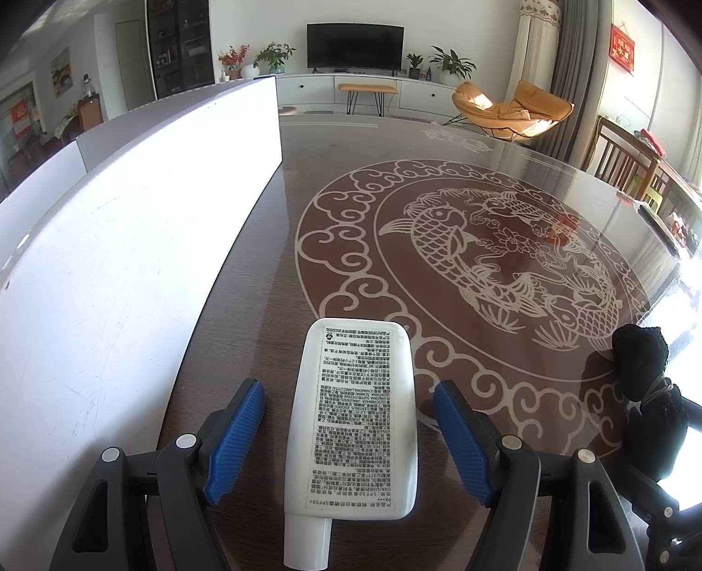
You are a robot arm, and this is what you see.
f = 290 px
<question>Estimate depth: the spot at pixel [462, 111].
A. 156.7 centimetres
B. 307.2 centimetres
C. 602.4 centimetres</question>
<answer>A</answer>
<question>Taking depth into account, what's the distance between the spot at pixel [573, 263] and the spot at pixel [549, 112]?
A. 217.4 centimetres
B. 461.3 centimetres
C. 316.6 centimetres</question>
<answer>A</answer>
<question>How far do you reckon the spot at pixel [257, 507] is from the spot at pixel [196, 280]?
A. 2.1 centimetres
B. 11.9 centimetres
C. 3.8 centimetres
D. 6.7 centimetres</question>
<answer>B</answer>
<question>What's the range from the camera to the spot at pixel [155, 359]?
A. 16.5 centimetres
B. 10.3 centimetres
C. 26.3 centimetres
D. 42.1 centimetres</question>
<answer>B</answer>
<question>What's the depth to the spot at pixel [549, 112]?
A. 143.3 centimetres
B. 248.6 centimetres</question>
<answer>A</answer>
